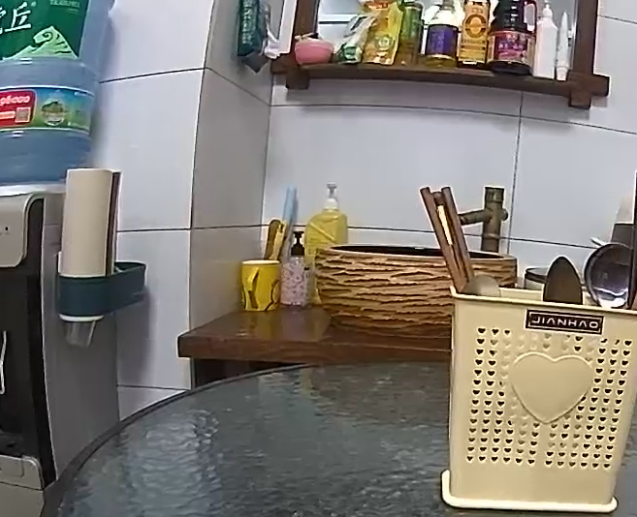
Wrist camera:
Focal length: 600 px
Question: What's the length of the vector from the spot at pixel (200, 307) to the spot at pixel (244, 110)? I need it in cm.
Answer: 44.5 cm

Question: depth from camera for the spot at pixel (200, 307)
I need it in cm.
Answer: 113.1 cm

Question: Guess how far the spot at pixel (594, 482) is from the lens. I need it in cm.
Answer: 37.3 cm

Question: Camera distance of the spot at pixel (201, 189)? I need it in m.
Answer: 1.112 m

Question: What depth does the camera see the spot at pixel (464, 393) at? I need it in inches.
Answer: 15.2 in

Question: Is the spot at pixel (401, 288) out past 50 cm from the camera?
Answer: Yep

